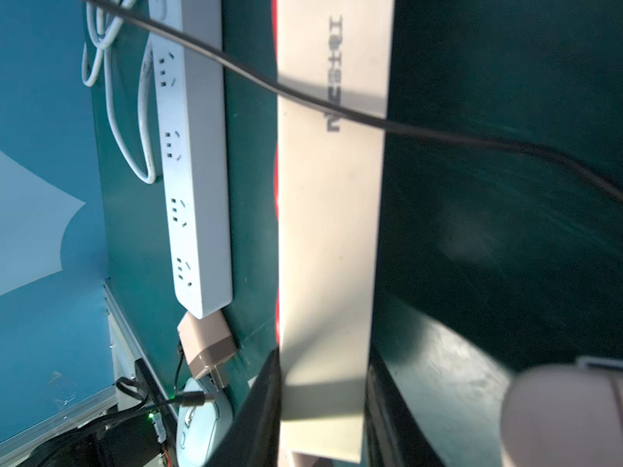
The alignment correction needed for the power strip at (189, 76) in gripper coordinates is 3 in left and 4 in up.
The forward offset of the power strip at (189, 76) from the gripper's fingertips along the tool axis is 4 in.
